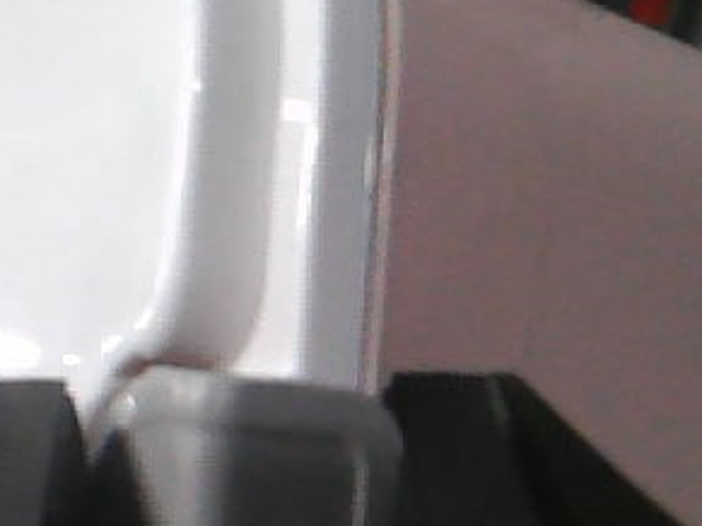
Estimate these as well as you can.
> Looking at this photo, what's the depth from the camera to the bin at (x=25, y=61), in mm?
154 mm
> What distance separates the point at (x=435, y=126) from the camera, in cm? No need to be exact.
16 cm
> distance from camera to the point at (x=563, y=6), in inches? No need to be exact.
8 in
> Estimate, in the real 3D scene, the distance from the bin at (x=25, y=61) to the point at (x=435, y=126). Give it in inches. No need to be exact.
2 in
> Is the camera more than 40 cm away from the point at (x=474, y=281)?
No
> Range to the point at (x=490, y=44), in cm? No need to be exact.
17 cm
